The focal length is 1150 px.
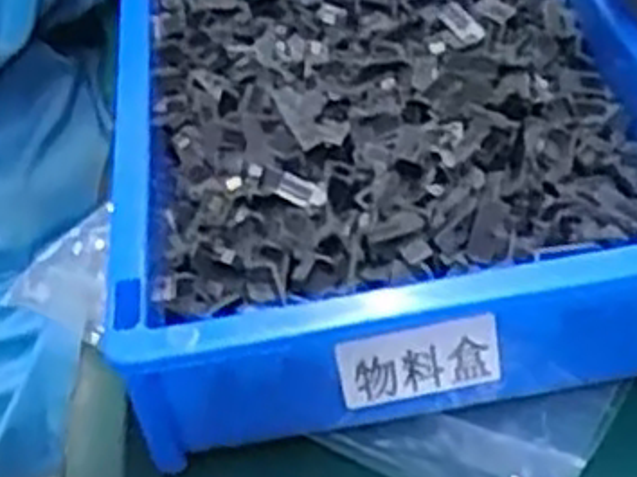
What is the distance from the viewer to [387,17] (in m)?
0.521

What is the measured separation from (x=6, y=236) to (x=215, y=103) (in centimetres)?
28.1

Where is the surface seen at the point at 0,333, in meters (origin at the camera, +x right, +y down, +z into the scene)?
(-0.200, 0.060, 0.727)

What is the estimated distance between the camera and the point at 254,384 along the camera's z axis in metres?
0.361

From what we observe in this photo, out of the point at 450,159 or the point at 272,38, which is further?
the point at 272,38

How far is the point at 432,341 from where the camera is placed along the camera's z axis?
1.174 ft

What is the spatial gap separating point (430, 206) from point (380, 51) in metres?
0.114

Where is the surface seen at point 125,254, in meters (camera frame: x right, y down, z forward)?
(-0.063, 0.005, 0.374)

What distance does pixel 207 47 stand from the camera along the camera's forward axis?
1.727 ft

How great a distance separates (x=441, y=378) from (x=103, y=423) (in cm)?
12.2

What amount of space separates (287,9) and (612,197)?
0.668ft

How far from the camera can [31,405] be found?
734 millimetres

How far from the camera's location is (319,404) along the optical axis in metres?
0.374

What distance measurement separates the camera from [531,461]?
1.219ft

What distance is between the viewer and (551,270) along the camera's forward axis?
1.115ft

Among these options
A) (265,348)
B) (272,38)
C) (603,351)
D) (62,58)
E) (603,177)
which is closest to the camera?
(265,348)

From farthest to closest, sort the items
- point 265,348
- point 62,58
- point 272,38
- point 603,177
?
1. point 62,58
2. point 272,38
3. point 603,177
4. point 265,348

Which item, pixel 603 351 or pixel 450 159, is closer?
pixel 603 351

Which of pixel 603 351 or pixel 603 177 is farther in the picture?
pixel 603 177

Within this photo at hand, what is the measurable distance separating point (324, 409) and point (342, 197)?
0.079m

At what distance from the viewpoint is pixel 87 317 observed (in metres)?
0.451

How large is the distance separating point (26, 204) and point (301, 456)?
0.403 meters

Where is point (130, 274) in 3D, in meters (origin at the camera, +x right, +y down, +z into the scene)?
(-0.060, 0.011, 0.366)
